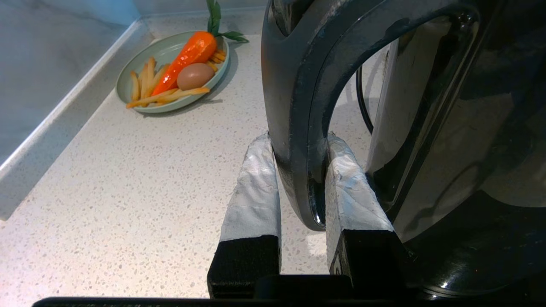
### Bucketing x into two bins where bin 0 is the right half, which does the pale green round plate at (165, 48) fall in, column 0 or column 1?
column 1

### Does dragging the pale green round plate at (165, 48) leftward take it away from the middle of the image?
yes

